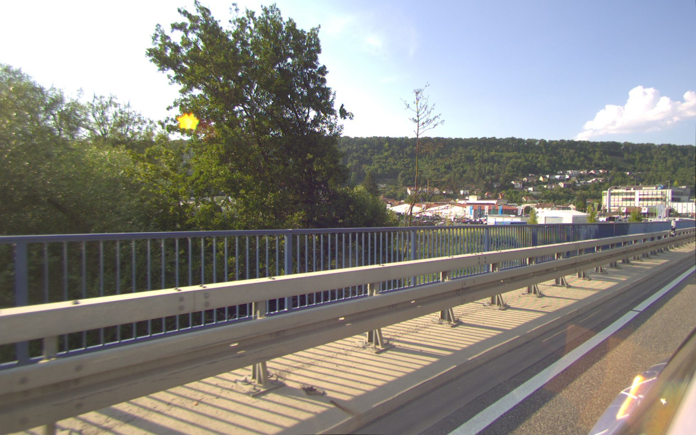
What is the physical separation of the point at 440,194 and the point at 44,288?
18.3m

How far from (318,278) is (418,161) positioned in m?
9.48

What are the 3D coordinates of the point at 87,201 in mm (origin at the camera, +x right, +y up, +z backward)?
(-9389, 408, -13223)

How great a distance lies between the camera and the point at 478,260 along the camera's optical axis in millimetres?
5019

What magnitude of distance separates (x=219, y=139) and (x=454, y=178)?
13.8m

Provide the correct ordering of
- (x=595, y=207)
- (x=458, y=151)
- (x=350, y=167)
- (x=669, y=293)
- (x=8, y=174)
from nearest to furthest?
(x=669, y=293) → (x=8, y=174) → (x=350, y=167) → (x=458, y=151) → (x=595, y=207)

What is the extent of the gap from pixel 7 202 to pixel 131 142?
27963 millimetres

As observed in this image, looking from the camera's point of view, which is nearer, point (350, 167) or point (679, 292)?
point (679, 292)

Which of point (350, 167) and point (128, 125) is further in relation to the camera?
point (128, 125)

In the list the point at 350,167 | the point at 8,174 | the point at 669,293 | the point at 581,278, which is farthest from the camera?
the point at 350,167

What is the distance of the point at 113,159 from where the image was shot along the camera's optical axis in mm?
22243

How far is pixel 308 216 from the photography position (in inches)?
680

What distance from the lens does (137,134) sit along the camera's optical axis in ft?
123

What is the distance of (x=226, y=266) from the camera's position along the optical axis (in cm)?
1259

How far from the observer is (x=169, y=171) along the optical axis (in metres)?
16.5

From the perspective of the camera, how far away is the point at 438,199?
20.6m

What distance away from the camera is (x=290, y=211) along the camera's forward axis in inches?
650

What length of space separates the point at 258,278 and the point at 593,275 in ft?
35.4

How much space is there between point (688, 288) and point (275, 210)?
13289 millimetres

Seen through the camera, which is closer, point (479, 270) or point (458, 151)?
point (479, 270)

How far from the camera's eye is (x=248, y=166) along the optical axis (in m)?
14.7

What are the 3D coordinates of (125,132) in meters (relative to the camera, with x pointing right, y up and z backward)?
(-22.57, 8.03, -37.31)

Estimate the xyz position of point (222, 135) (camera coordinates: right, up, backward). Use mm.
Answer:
(-4941, 3064, -14730)
